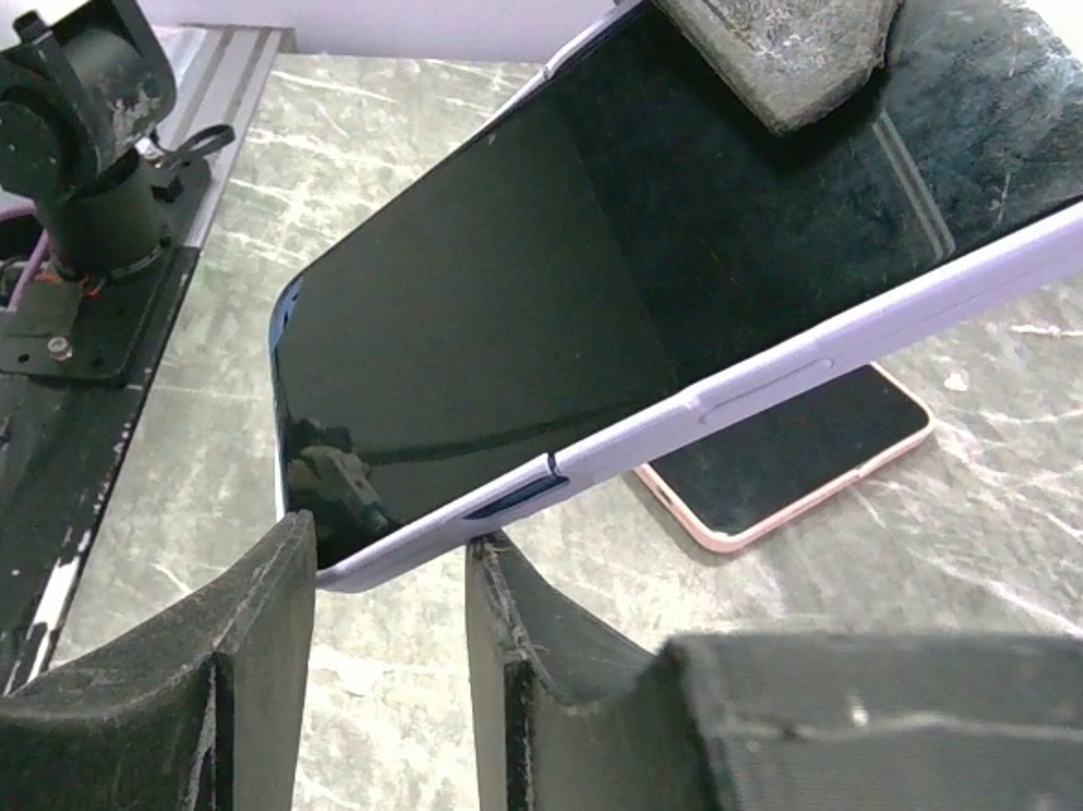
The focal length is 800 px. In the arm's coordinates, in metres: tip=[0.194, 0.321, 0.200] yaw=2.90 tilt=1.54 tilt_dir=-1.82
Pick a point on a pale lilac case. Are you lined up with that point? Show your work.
Pale lilac case: at (1082, 235)
Spot straight below the gripper: (395, 539)
Offset right in the picture ≈ 0.076 m
Offset up in the picture ≈ -0.007 m (measured parallel to the ground, though from here the point appears above the landing spot)
Picture right, in the arm's axes = (cos(yaw), sin(yaw)) = (cos(2.90), sin(2.90)) = (-0.971, 0.239)
Picture up, in the arm's axes = (-sin(yaw), cos(yaw)) = (-0.239, -0.971)
Move = offset right × picture right + offset up × picture up = 0.076 × (-0.971, 0.239) + (-0.007) × (-0.239, -0.971) = (-0.072, 0.025) m
Target = tip + move = (0.194, 0.321) + (-0.072, 0.025) = (0.122, 0.346) m
Length of the move = √((-0.072)² + 0.025²) = 0.076 m
Lined up (within 0.02 m)? 0.076 ≥ 0.02, so no
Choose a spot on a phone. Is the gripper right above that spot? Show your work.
Phone: at (777, 461)
Spot straight below the gripper: (395, 539)
Offset right in the picture ≈ 0.178 m
Offset up in the picture ≈ 0.152 m
Picture right, in the arm's axes = (cos(yaw), sin(yaw)) = (cos(2.90), sin(2.90)) = (-0.971, 0.239)
Picture up, in the arm's axes = (-sin(yaw), cos(yaw)) = (-0.239, -0.971)
Move = offset right × picture right + offset up × picture up = 0.178 × (-0.971, 0.239) + 0.152 × (-0.239, -0.971) = (-0.209, -0.105) m
Target = tip + move = (0.194, 0.321) + (-0.209, -0.105) = (-0.015, 0.216) m
Length of the move = √((-0.209)² + (-0.105)²) = 0.234 m
Lined up (within 0.02 m)? 0.234 ≥ 0.02, so no
